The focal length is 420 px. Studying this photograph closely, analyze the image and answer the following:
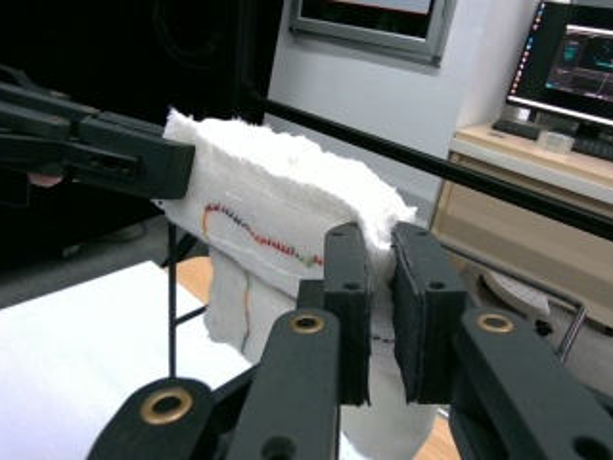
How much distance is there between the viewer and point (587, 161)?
1.172m

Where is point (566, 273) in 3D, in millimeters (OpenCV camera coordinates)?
(796, 133, 1210)

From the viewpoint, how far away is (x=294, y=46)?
1618mm

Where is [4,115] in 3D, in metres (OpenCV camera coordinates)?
(-0.100, -0.038, 0.147)

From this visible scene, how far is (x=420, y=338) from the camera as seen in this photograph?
0.069 metres

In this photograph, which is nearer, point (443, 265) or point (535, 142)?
point (443, 265)

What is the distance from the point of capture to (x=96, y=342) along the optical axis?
49.6 cm

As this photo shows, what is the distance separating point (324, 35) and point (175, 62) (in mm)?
532

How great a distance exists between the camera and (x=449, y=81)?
1.259 metres

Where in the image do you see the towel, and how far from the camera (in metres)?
[271, 206], 0.129 metres

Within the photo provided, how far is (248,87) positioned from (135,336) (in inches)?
44.02

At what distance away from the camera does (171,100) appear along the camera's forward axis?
150.2cm

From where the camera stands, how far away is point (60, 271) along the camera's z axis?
1.650m

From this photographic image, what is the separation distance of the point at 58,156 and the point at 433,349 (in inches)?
5.82

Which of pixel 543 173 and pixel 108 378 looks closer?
pixel 108 378

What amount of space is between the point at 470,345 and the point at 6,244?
5.905 ft

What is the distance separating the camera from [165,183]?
0.169 meters

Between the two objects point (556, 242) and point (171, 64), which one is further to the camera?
point (171, 64)
